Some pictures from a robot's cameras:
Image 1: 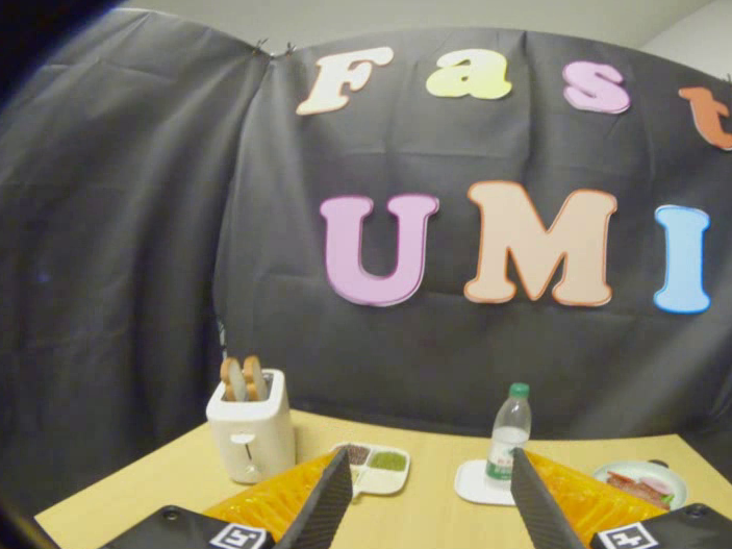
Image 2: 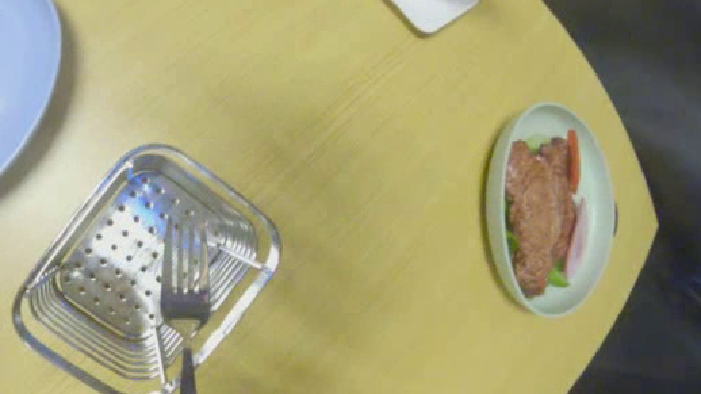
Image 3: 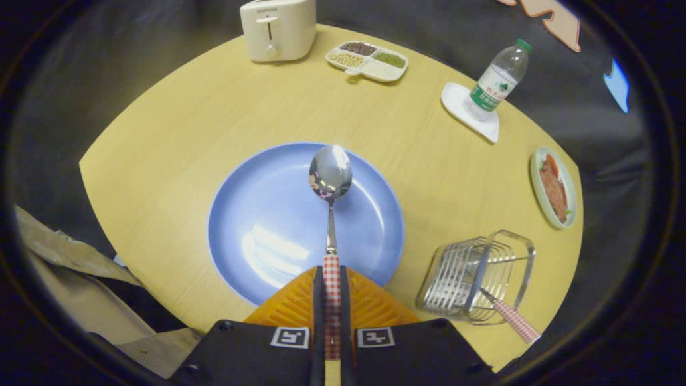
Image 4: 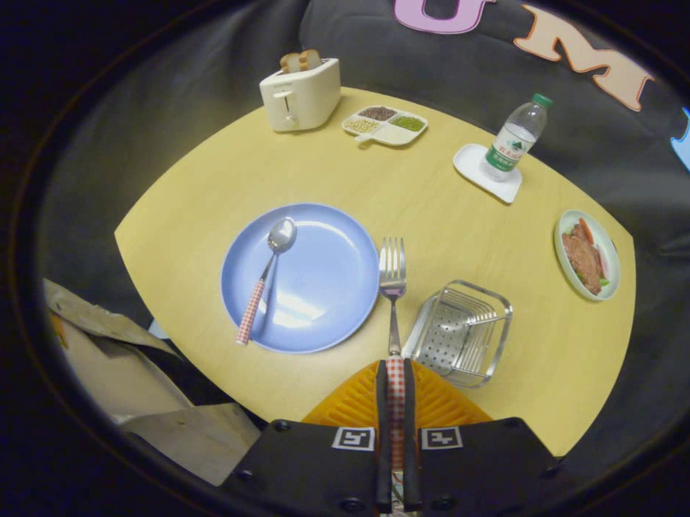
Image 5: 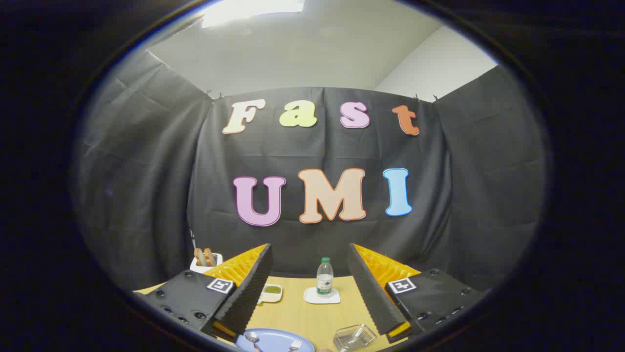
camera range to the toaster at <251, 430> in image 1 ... 0.458 metres
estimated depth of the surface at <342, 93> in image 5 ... 0.974 metres
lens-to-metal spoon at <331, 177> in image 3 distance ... 0.189 metres
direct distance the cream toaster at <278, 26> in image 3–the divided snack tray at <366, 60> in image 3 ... 0.192 metres
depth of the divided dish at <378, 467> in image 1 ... 0.518 metres
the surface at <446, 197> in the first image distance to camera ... 0.768 metres
